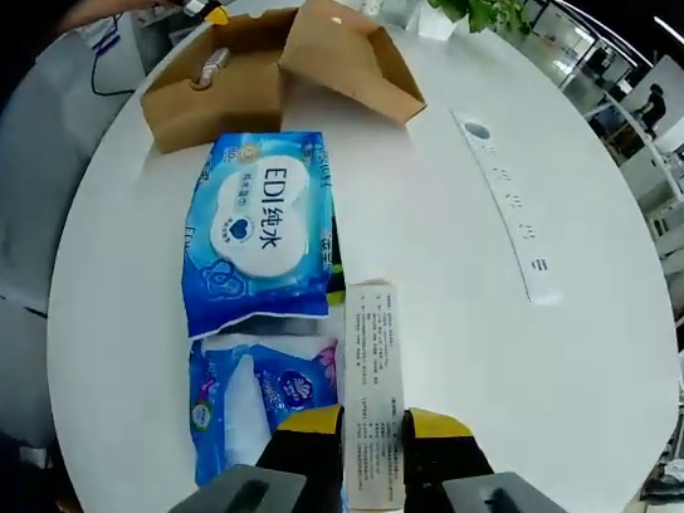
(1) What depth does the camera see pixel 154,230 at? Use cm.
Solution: 21.5 centimeters
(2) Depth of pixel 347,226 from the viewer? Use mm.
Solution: 230 millimeters
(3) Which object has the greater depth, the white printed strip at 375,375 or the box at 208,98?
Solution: the box
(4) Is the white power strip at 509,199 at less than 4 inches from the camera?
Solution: no
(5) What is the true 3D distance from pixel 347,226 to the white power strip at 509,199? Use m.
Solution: 0.203 meters
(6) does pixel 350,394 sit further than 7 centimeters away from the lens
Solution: yes
